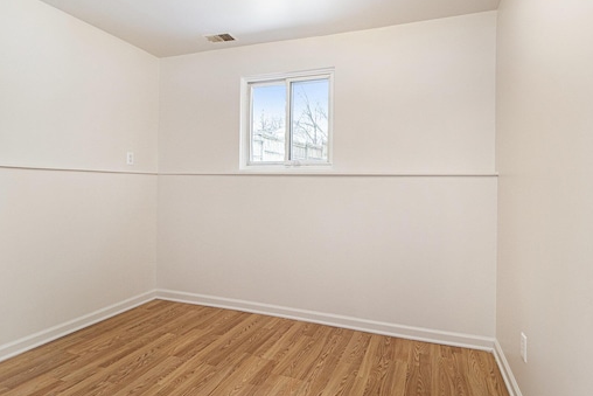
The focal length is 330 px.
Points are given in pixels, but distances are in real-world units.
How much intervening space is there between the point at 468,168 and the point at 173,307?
283 centimetres

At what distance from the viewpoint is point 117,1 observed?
90.4 inches

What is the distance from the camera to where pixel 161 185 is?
11.1 feet

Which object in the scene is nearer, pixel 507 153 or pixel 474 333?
pixel 507 153

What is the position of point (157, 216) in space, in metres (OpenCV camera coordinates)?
(-1.43, 0.19, 3.41)

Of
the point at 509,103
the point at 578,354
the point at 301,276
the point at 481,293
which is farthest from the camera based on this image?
the point at 301,276

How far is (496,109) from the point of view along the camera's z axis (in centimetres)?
231

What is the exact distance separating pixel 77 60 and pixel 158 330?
2.23 m

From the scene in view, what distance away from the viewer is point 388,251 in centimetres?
262

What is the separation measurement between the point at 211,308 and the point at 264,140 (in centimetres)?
166

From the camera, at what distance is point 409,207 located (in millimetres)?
2550

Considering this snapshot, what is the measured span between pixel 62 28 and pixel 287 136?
1929 mm

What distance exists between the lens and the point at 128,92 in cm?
304

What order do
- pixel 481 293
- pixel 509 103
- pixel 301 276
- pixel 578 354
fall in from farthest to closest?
pixel 301 276 > pixel 481 293 > pixel 509 103 > pixel 578 354

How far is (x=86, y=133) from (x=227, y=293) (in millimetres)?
1840

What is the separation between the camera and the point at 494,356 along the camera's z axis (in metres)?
2.28

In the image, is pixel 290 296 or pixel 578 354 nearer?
pixel 578 354

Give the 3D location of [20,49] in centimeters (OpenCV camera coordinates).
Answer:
(-187, -101, 220)

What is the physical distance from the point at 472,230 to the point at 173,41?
2.97 metres

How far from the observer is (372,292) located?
2.67 metres

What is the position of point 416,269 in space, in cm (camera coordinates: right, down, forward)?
(92, 54, 255)

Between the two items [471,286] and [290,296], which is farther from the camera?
[290,296]

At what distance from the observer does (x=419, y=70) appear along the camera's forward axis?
2507 millimetres
